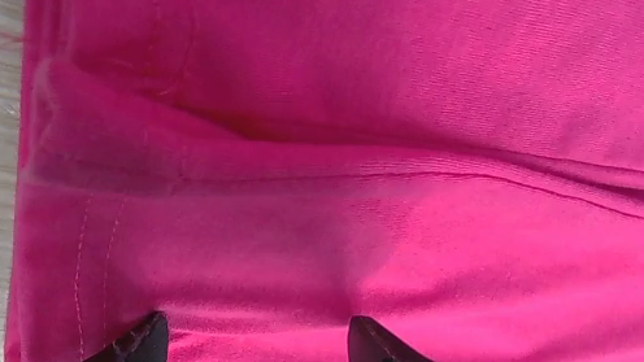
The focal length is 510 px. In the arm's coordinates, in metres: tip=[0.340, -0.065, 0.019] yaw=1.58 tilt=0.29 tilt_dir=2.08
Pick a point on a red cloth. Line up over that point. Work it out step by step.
Red cloth: pixel (284, 139)
Going straight down, the gripper lands at: (258, 311)
Gap right in the picture ≈ 0.008 m
Gap up in the picture ≈ 0.055 m
Picture right, in the arm's axes = (cos(yaw), sin(yaw)) = (cos(1.58), sin(1.58)) = (-0.009, 1.000)
Picture up, in the arm's axes = (-sin(yaw), cos(yaw)) = (-1.000, -0.009)
Move = gap right × picture right + gap up × picture up = 0.008 × (-0.009, 1.000) + 0.055 × (-1.000, -0.009) = (-0.055, 0.008) m
New position = tip + move = (0.340, -0.065) + (-0.055, 0.008) = (0.285, -0.057) m
Distance to move = √((-0.055)² + 0.008²) = 0.056 m
Lined up before moving (within 0.02 m)? 0.056 ≥ 0.02, so no
